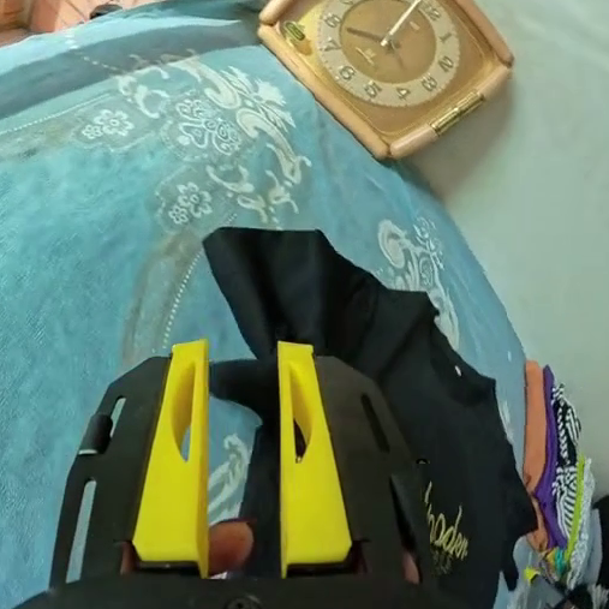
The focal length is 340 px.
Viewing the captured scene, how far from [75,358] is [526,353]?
1118mm

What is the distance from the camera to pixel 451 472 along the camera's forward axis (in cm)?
44.0

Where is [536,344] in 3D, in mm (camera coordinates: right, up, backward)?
(709, -91, -904)

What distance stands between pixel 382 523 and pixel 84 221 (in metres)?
0.272

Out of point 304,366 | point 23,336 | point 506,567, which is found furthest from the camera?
point 506,567

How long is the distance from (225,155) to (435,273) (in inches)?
17.07

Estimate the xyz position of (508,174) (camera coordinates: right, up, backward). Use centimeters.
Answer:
(48.5, 31.4, -70.5)

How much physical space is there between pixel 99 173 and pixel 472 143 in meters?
0.768

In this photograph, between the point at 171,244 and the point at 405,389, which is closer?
the point at 171,244

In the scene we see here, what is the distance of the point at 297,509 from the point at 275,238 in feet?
0.967

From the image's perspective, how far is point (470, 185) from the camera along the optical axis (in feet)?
2.505

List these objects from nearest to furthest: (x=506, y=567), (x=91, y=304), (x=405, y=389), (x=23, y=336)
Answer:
(x=23, y=336) → (x=91, y=304) → (x=405, y=389) → (x=506, y=567)

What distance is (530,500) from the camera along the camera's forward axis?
0.597 m

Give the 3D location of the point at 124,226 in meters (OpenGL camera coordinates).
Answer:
(-0.143, 0.068, -0.247)

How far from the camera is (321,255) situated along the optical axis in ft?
1.149

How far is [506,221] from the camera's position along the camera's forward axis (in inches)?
30.40

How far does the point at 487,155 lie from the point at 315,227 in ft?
1.852

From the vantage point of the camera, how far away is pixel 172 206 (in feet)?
0.942

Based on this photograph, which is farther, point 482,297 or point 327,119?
point 482,297

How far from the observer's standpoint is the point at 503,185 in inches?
28.58

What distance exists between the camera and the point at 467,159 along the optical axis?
28.60 inches

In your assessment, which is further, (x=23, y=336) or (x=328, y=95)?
(x=328, y=95)

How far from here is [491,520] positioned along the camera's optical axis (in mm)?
493
